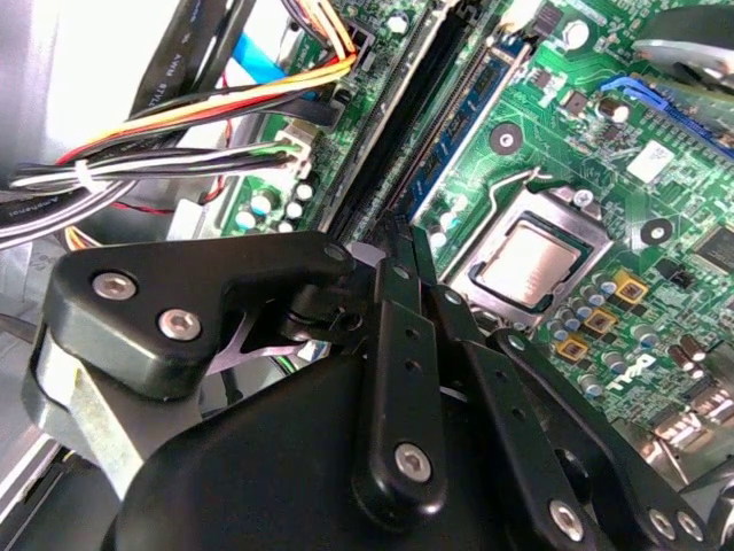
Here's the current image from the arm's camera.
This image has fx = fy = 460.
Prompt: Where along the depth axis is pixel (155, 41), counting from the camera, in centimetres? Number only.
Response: 17.2

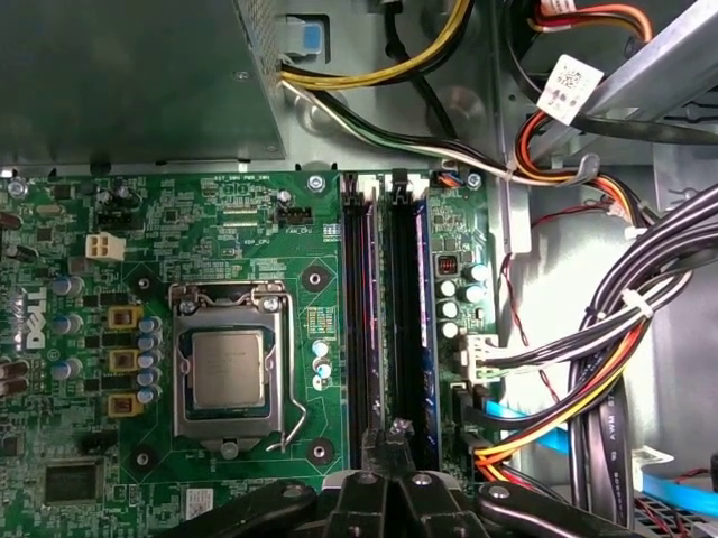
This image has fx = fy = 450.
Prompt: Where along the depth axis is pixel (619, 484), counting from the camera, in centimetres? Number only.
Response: 13.9

